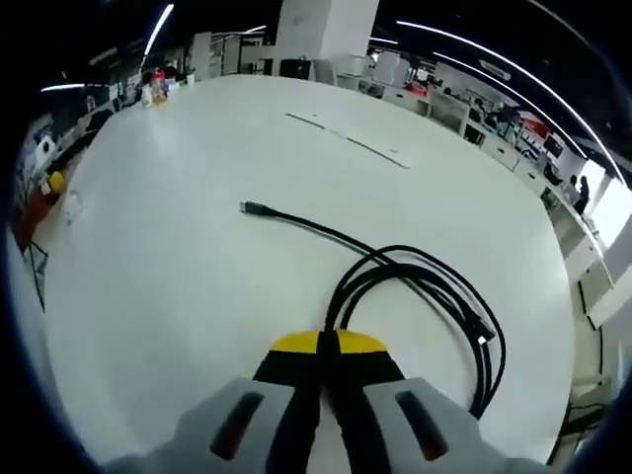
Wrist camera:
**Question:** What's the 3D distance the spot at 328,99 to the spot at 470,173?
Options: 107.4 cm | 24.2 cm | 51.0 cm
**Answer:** 51.0 cm

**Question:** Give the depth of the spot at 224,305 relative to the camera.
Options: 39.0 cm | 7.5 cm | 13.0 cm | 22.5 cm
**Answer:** 13.0 cm

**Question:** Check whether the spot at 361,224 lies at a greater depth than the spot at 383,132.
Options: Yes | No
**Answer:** No

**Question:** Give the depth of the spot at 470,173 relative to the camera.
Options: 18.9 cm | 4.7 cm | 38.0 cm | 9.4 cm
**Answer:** 38.0 cm

